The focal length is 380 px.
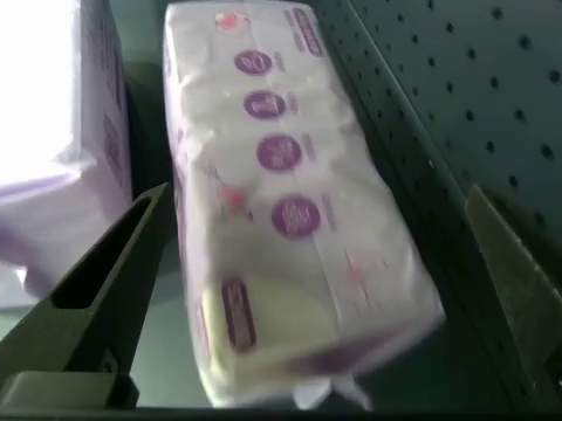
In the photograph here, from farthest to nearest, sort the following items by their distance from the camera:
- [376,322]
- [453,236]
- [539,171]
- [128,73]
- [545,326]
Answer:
1. [128,73]
2. [453,236]
3. [539,171]
4. [376,322]
5. [545,326]

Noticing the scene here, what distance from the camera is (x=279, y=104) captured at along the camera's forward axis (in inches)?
7.45

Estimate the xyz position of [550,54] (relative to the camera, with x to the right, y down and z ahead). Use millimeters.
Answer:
(144, -84, 202)

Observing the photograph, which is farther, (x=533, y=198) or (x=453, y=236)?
(x=453, y=236)

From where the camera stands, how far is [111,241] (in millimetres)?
94

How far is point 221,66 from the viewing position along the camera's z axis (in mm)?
199

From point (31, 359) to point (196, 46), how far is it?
180mm

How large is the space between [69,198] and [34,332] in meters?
0.099

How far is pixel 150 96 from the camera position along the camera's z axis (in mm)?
312

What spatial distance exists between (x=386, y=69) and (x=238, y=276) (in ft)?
0.887

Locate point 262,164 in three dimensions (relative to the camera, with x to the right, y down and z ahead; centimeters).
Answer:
(-0.8, -2.0, 16.5)

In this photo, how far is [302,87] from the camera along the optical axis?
0.657 feet

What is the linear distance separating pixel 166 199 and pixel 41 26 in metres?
0.142

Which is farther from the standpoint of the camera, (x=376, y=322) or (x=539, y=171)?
(x=539, y=171)

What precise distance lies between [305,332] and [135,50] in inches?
13.17

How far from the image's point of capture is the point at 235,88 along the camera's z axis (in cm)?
19.1

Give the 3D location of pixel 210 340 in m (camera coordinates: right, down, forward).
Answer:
(-0.024, 0.043, 0.128)

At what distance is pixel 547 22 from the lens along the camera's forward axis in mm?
203

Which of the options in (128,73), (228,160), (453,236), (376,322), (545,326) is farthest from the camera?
(128,73)

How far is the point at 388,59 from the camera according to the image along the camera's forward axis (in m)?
0.337

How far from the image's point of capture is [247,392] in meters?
0.124

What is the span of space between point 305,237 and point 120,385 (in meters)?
0.098

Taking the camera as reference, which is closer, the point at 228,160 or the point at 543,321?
the point at 543,321
